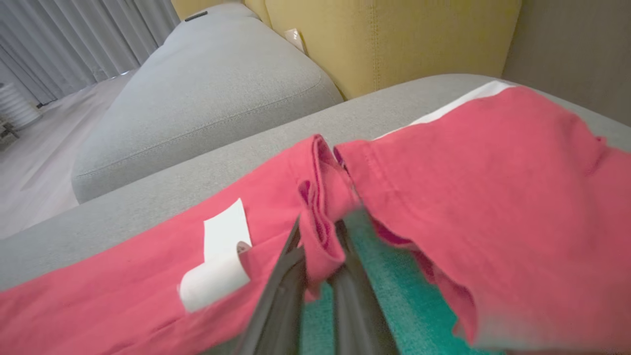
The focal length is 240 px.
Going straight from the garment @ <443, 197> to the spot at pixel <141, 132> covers 51 cm.
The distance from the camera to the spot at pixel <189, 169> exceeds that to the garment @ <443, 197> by 16 cm.
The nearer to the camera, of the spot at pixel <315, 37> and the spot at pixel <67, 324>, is the spot at pixel <67, 324>.
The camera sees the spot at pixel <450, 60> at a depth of 41 cm.
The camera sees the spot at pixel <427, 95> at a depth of 28 cm.
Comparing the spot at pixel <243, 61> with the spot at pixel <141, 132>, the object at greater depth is the spot at pixel <243, 61>.
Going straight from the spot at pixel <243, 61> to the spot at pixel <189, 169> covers 41 cm.
